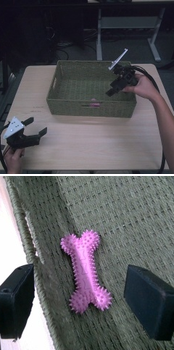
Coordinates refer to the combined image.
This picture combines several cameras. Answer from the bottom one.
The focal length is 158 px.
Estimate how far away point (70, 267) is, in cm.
25.0
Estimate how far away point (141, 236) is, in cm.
24.1
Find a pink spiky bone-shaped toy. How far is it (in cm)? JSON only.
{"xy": [86, 272], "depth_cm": 21.8}
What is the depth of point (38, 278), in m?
0.130
